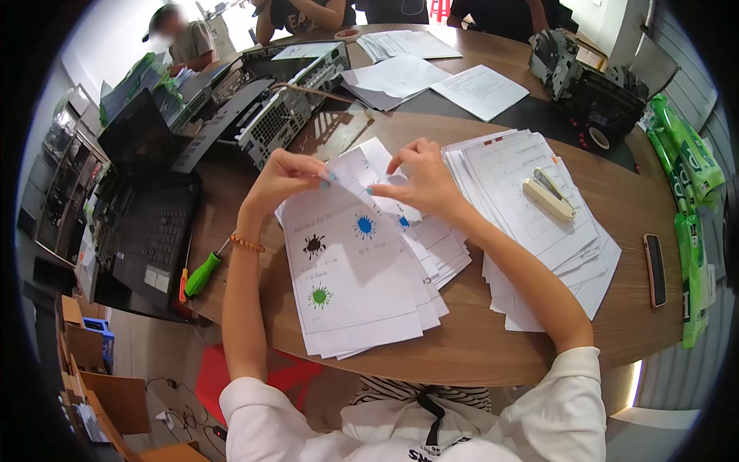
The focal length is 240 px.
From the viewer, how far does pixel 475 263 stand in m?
0.284

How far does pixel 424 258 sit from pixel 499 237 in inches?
3.67

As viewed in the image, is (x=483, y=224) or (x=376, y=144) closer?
(x=483, y=224)

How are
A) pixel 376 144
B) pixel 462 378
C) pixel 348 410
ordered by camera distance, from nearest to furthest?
1. pixel 462 378
2. pixel 376 144
3. pixel 348 410

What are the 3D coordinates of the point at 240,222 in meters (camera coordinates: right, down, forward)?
(-0.166, -0.013, 0.250)

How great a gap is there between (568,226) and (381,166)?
0.295m

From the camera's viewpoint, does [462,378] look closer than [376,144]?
Yes

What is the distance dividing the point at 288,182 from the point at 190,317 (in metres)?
1.343

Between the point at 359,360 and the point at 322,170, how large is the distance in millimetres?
227

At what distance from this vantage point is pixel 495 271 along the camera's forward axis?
278 mm

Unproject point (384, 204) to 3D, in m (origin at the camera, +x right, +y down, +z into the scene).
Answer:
(0.007, -0.040, 0.318)

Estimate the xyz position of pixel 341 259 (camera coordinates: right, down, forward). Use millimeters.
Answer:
(-44, 30, 277)

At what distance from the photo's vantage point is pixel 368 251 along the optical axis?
268 mm

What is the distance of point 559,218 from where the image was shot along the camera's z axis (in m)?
0.271

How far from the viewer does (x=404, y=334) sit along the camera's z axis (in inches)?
9.75

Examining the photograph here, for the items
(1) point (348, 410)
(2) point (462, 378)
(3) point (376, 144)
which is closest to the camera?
(2) point (462, 378)

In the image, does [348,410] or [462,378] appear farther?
[348,410]

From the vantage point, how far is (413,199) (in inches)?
10.34

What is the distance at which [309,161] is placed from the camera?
0.816ft

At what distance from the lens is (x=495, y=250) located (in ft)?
0.767

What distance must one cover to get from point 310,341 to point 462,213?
0.779ft

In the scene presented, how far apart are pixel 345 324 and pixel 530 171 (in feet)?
1.131

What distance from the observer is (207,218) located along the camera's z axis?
0.364 m
